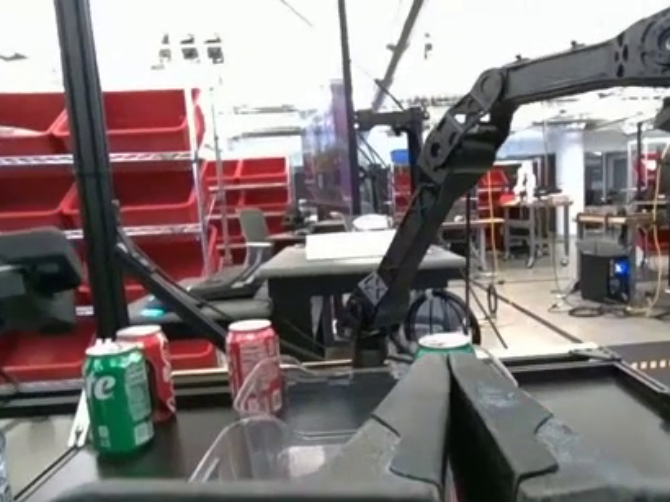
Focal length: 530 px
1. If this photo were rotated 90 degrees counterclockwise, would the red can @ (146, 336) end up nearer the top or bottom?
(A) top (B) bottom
(B) bottom
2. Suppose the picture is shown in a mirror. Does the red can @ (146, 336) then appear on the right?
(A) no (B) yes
(B) yes
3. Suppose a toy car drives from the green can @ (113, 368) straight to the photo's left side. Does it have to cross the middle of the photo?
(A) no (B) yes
(A) no
